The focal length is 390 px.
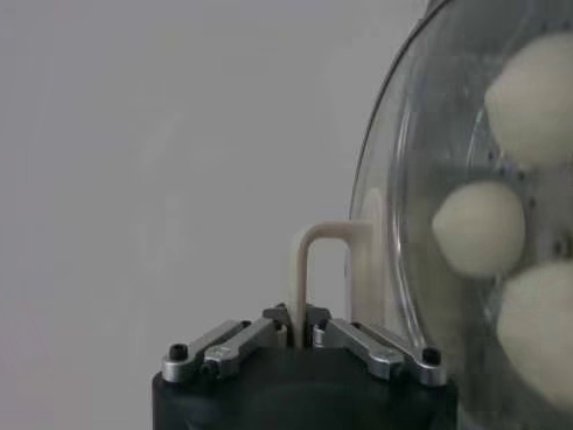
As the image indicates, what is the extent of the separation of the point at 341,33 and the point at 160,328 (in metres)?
0.471

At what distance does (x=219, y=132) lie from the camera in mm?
517

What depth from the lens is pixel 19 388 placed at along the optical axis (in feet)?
1.489

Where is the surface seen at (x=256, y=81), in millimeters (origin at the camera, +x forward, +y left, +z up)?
(531, 42, 183)

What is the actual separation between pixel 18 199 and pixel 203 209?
0.238 metres

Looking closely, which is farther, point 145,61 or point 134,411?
point 145,61

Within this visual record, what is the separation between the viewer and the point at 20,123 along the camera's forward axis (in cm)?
49.7

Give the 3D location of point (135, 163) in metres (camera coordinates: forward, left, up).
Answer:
(0.503, 0.199, 0.068)

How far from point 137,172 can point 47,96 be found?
159 millimetres

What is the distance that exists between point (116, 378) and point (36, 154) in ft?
0.996

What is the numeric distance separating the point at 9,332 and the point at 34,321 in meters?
0.031

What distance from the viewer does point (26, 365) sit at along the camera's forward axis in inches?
18.04

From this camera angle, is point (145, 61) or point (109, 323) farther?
point (145, 61)

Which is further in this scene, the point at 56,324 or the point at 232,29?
the point at 232,29

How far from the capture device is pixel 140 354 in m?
0.471

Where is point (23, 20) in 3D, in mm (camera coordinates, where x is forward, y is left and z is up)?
(512, 356, 262)

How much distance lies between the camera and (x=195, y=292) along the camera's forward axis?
48.6 centimetres

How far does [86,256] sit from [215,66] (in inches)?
11.98

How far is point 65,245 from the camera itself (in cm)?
48.2

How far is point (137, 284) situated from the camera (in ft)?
1.581

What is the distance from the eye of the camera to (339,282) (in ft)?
1.660
